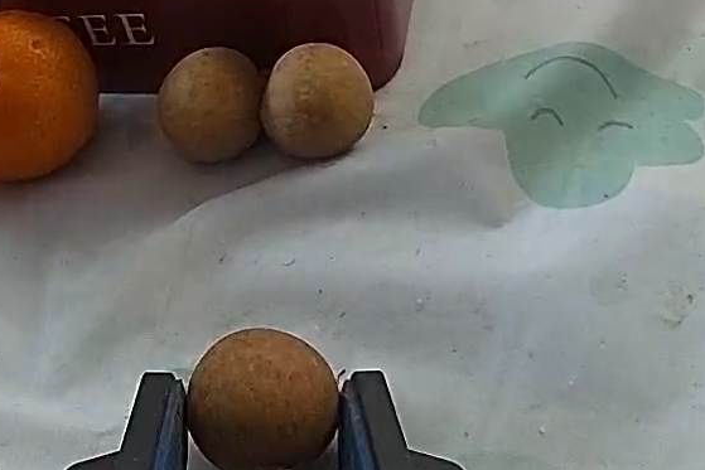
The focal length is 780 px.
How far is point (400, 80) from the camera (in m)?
0.18
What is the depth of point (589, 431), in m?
0.12
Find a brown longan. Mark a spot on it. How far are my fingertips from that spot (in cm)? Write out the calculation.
Where the fingertips would meet: pixel (268, 415), depth ≈ 12.9 cm
Brown longan: pixel (264, 405), depth ≈ 11.0 cm
Ahead = object depth - fingertip depth = 11.0 - 12.9 = -1.9 cm
Right of the fingertips ≈ -0.1 cm
Down from the fingertips ≈ -0.7 cm
Straight-line distance = sqrt(ahead^2 + right^2 + down^2) = sqrt((-1.9)^2 + (-0.1)^2 + (-0.7)^2) = 2.0 cm
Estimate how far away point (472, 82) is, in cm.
17.5
